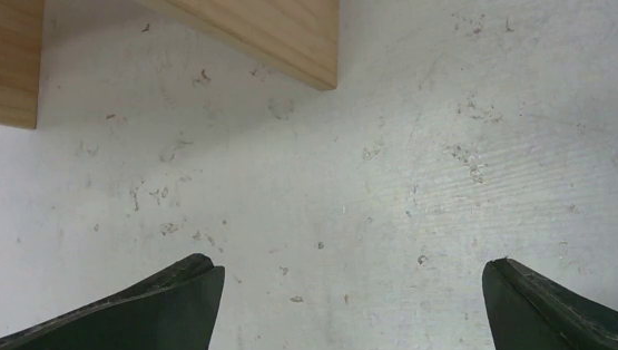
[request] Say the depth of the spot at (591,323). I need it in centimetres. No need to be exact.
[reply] 8 centimetres
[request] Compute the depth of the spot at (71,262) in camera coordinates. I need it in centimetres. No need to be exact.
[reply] 51 centimetres
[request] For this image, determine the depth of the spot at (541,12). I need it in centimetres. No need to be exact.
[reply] 28 centimetres
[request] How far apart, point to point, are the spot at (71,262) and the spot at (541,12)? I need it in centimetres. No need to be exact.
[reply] 48 centimetres
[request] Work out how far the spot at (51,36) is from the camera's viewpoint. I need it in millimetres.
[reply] 576 millimetres
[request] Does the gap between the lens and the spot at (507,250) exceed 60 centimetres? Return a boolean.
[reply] false
